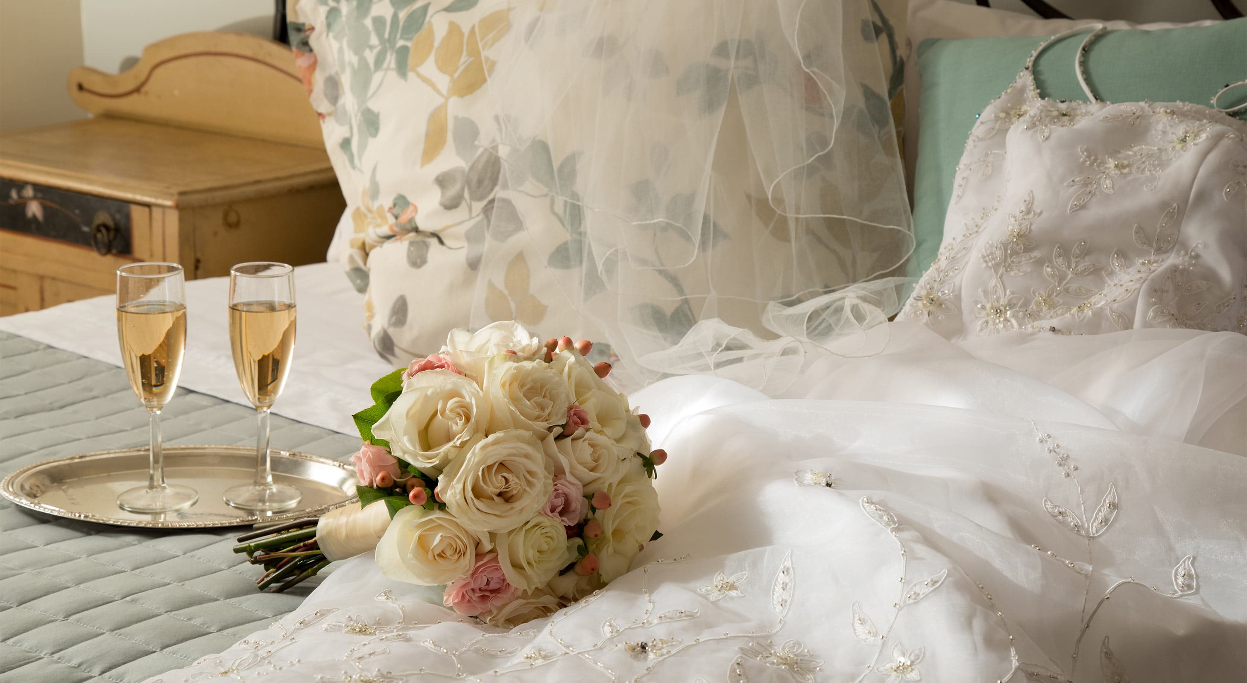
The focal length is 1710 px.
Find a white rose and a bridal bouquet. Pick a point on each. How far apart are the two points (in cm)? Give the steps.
White rose: at (434, 419), depth ~ 124.9 cm
Bridal bouquet: at (489, 479), depth ~ 123.5 cm
Difference in the image plane ~ 5.9 cm
Depth difference = 124.9 - 123.5 = 1.4 cm
Total distance = sqrt(difference in the image plane**2 + depth difference**2) = sqrt(5.9**2 + 1.4**2) = 6.1 cm
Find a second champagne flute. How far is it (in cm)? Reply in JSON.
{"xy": [263, 366], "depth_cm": 152.3}
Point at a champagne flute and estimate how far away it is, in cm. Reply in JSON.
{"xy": [152, 365], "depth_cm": 149.6}
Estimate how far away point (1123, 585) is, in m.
1.203
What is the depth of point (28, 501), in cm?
151.5
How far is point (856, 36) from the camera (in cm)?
174.3
